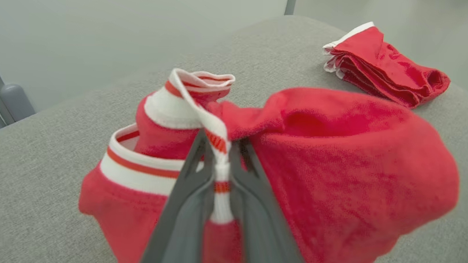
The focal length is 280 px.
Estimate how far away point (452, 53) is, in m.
1.698
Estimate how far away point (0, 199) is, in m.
0.252
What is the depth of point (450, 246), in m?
0.261
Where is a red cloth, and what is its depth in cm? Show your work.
Pixel: (368, 63)
Edge pixels: (339, 39), (427, 100)
Size in the image = √((427 - 339)² + (100 - 39)²) = 107 px
True size ≈ 14.0 cm
Depth = focal length · true size / size in the image = 280 · 14.0 / 107 = 36.6 cm
